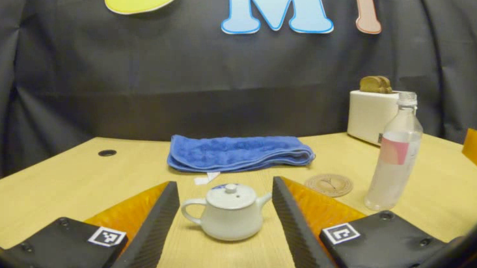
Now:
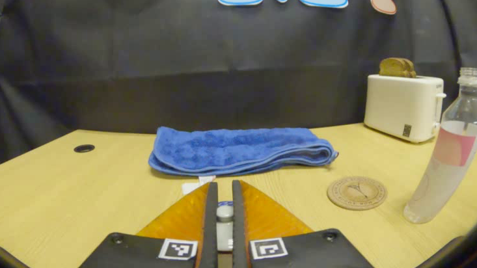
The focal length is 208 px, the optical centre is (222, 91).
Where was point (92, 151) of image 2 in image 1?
[114, 155]
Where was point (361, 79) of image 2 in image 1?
[345, 94]
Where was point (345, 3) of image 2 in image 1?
[331, 28]
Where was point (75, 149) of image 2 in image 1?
[99, 153]
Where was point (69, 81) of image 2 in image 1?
[92, 95]
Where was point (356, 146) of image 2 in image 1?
[337, 151]
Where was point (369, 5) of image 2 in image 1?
[354, 27]
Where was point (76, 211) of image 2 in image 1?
[111, 199]
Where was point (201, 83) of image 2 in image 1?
[207, 99]
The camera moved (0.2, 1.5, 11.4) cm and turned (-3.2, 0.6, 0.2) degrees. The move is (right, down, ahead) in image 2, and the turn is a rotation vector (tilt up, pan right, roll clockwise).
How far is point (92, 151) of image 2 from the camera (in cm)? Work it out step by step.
Same point in image 1: (114, 155)
Lens distortion: too large to triangulate
Depth by eye ~ 42.8 cm
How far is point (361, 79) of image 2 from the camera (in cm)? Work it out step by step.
Same point in image 1: (345, 94)
Lens distortion: too large to triangulate
Depth by eye ~ 53.4 cm
